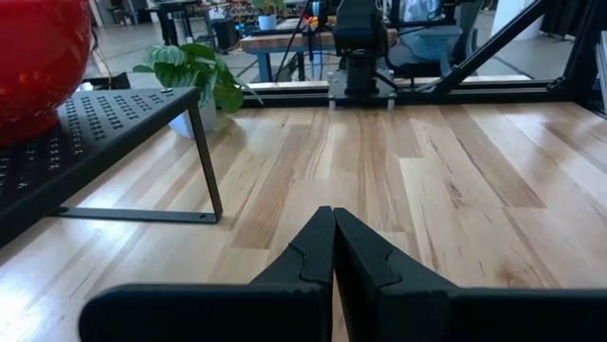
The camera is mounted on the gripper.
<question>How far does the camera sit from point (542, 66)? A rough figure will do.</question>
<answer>About 2.59 meters</answer>
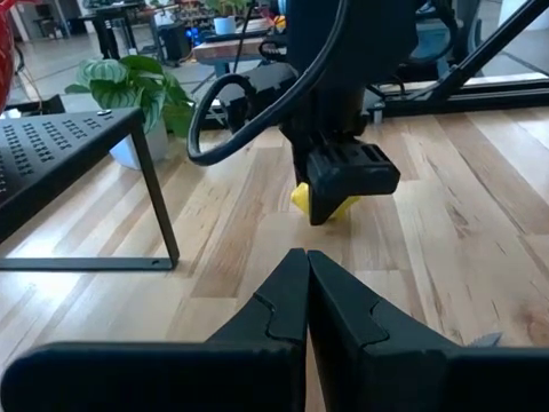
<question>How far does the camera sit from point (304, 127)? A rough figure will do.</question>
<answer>About 0.28 meters</answer>
